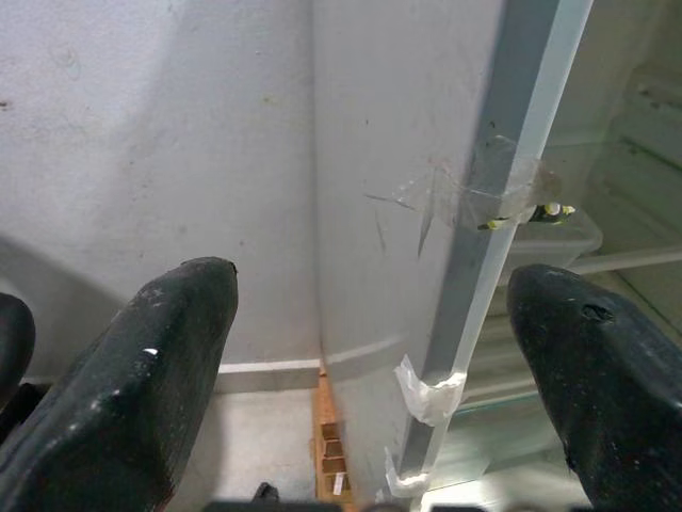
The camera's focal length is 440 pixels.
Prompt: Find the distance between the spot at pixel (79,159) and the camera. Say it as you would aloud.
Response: fifty-nine centimetres

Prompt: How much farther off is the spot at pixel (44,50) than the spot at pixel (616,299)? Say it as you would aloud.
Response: forty-three centimetres

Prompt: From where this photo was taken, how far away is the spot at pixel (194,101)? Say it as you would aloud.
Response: fifty-five centimetres

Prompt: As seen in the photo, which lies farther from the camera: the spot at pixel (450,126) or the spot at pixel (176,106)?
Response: the spot at pixel (176,106)

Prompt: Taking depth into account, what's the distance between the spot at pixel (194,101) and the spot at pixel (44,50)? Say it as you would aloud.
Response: seventeen centimetres

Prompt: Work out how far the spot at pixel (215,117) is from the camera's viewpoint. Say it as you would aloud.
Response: fifty-seven centimetres

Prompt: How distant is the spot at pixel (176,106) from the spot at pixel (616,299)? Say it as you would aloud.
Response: fifty-nine centimetres

